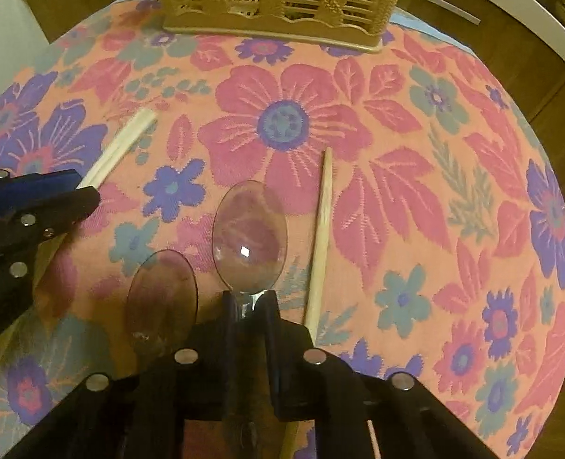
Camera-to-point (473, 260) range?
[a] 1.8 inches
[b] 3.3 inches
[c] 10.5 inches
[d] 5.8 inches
d
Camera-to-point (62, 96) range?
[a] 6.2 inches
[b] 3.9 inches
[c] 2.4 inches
a
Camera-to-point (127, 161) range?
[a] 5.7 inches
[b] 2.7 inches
a
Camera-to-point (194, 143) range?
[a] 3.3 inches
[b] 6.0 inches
b
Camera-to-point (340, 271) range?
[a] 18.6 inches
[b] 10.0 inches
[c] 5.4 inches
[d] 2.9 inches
c
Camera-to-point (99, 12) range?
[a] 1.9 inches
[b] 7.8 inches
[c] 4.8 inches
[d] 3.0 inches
b
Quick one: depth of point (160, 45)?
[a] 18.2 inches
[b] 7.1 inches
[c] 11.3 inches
b
